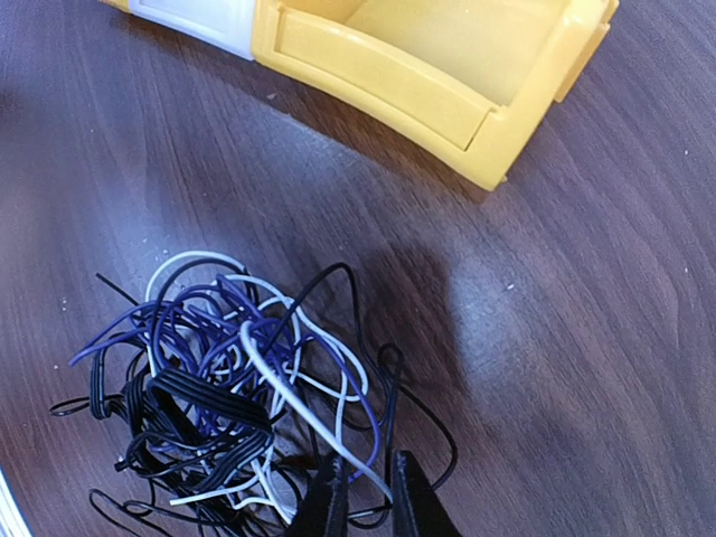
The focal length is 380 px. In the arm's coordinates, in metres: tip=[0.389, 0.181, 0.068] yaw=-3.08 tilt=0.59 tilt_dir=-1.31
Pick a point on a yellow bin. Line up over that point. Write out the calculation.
Yellow bin: at (445, 88)
Going straight down, the gripper lands at: (386, 423)
Offset right in the picture ≈ 0.027 m
Offset up in the picture ≈ 0.116 m
Picture right, in the arm's axes = (cos(yaw), sin(yaw)) = (cos(-3.08), sin(-3.08)) = (-0.998, -0.062)
Picture up, in the arm's axes = (-sin(yaw), cos(yaw)) = (0.062, -0.998)
Move = offset right × picture right + offset up × picture up = 0.027 × (-0.998, -0.062) + 0.116 × (0.062, -0.998) = (-0.020, -0.117) m
Goal = tip + move = (0.389, 0.181) + (-0.020, -0.117) = (0.369, 0.064) m
Length of the move = √((-0.020)² + (-0.117)²) = 0.119 m
Lined up before moving (within 0.02 m)? 0.119 ≥ 0.02, so no
